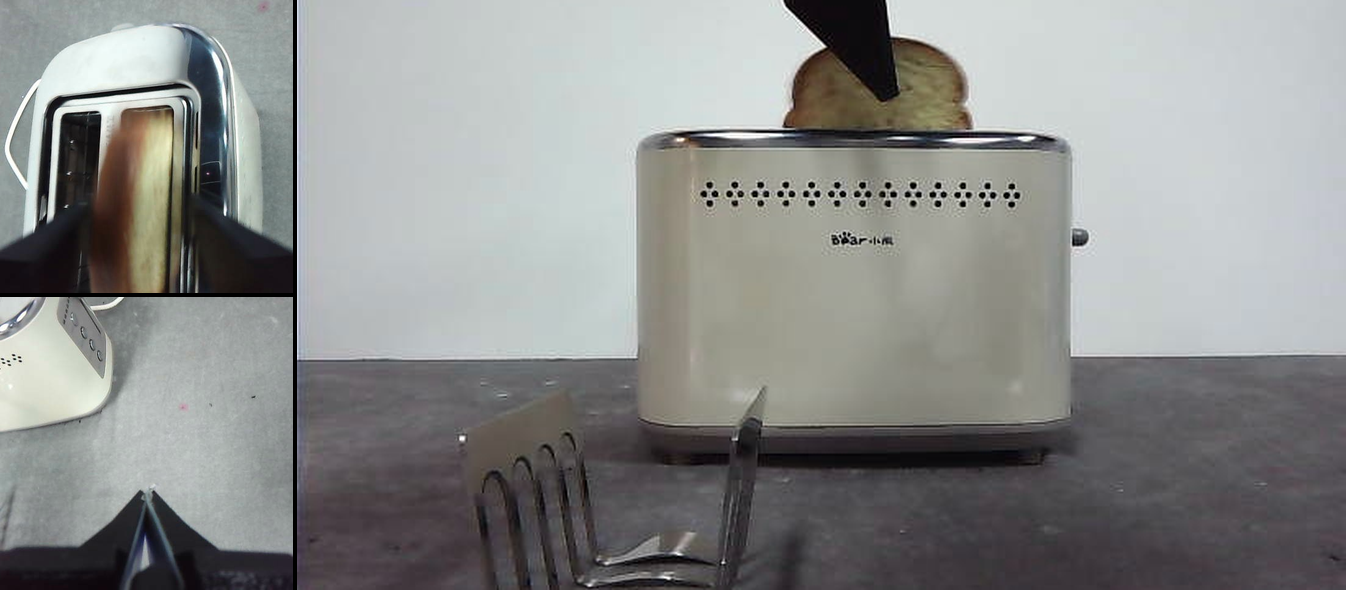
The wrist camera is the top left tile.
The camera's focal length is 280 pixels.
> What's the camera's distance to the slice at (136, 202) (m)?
Looks like 0.14 metres.
